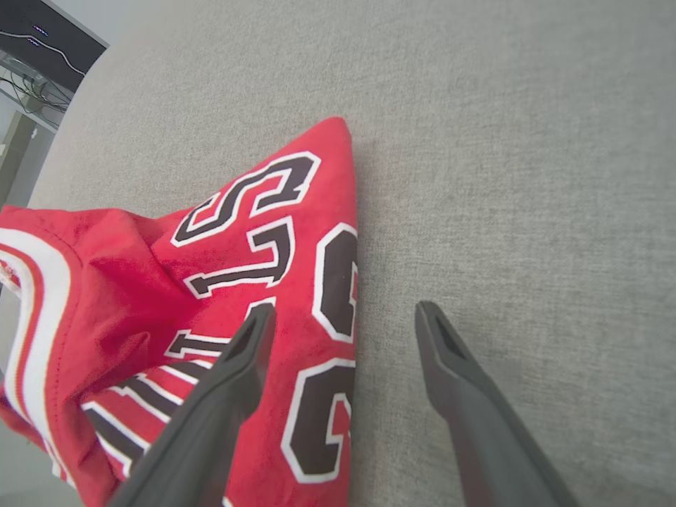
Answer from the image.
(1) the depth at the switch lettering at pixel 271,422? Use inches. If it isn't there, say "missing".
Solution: missing
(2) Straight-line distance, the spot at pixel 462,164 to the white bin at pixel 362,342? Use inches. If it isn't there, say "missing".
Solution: missing
